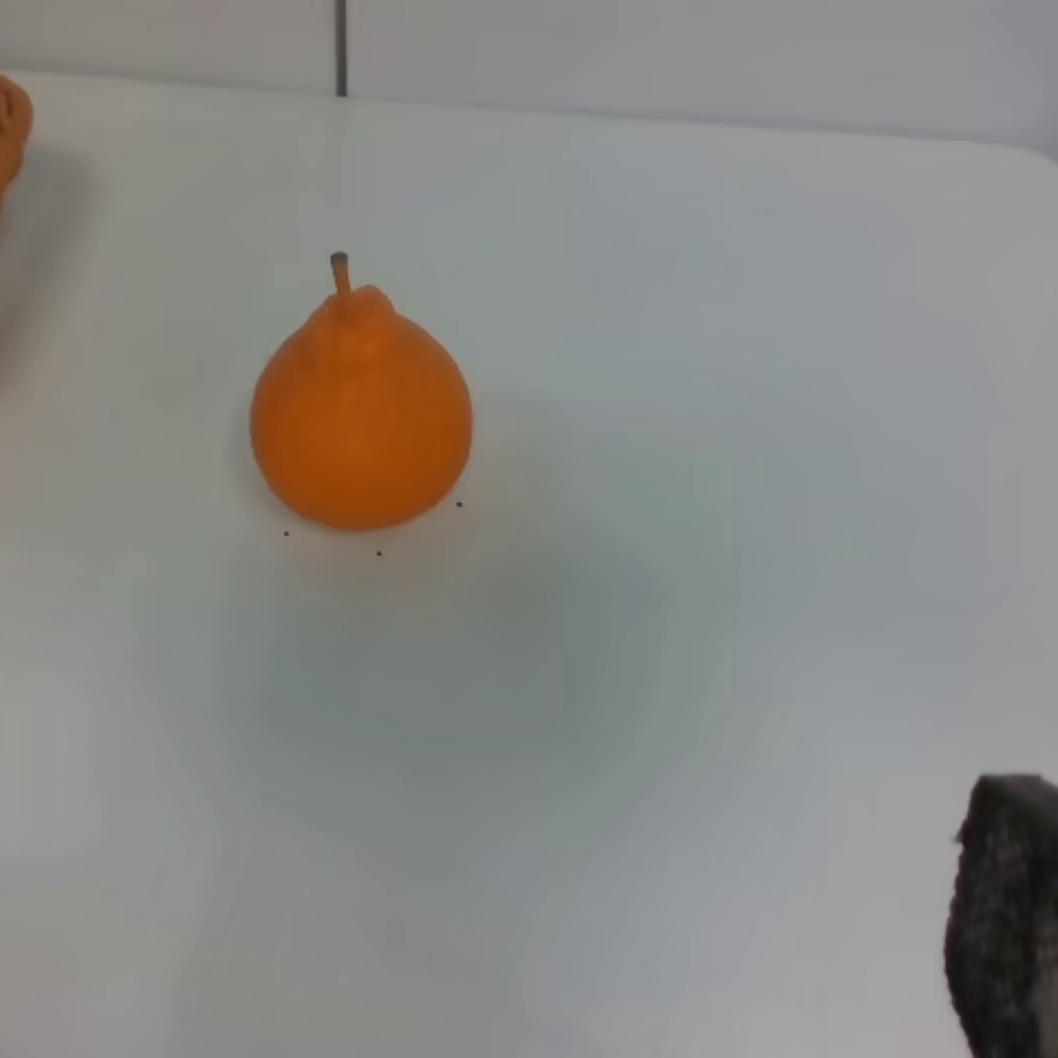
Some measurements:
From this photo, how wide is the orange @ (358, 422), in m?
0.080m
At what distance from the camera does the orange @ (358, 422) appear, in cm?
45.7cm
